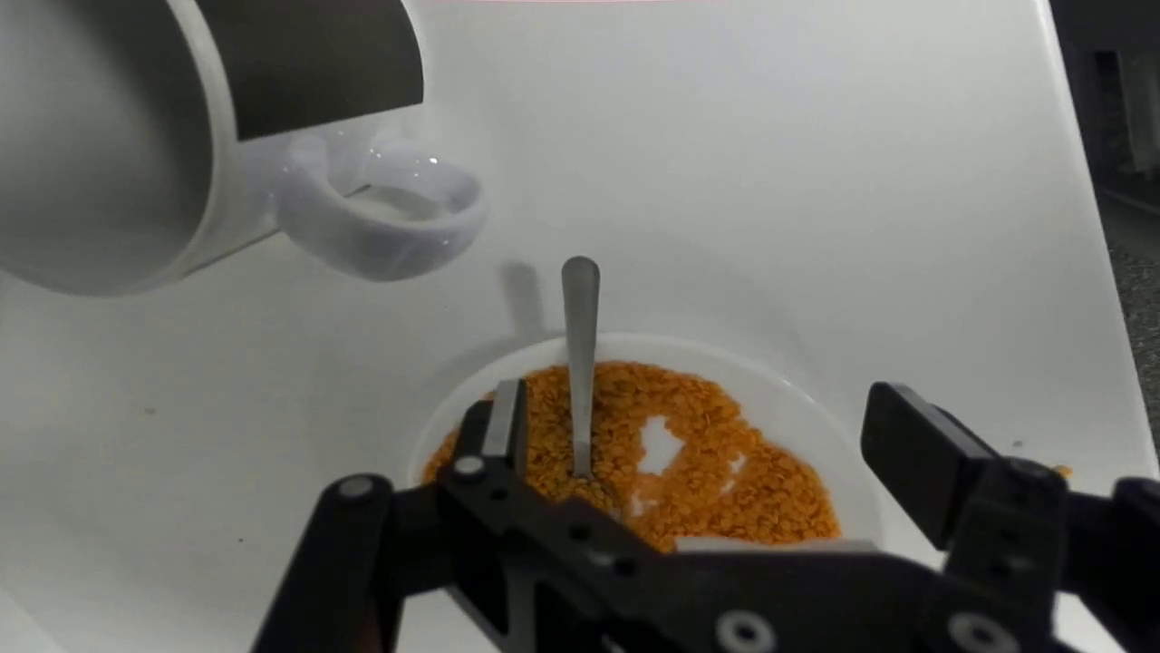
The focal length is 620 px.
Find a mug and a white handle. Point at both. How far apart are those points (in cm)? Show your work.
Mug: at (211, 116), depth: about 12.0 cm
White handle: at (384, 241), depth: about 14.2 cm
Difference in the image plane: about 3.4 cm
Depth difference = 14.2 - 12.0 = 2.2 cm
Distance = sqrt(difference in the image plane^2 + depth difference^2) = sqrt(3.4^2 + 2.2^2) = 4.0 cm
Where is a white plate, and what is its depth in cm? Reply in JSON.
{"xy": [779, 409], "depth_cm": 22.9}
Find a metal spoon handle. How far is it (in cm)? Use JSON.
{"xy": [582, 273], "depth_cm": 21.4}
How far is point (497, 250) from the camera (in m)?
0.22
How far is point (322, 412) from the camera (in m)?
0.27
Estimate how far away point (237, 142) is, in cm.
12.5
